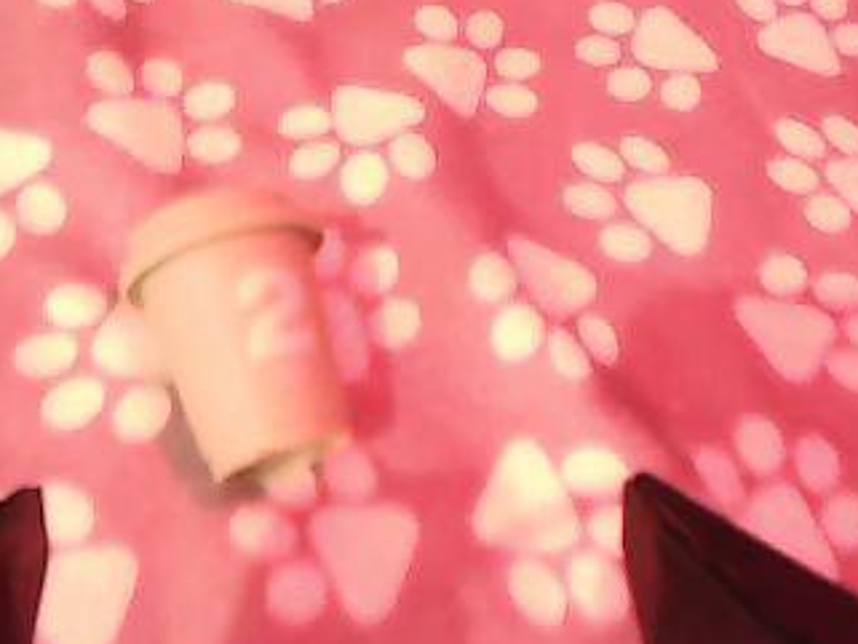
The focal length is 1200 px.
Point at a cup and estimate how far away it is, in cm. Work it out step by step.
Location: (223, 281)
Opposite edges: (211, 194), (252, 472)
Apparent size = √((252 − 211)² + (472 − 194)²) = 281 px
Physical size ≈ 4.5 cm
Distance from the camera = focal length × physical size ÷ apparent size = 1200 × 4.5 ÷ 281 = 19.2 cm
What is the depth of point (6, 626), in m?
0.11
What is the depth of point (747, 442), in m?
0.22
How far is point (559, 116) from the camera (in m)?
0.26
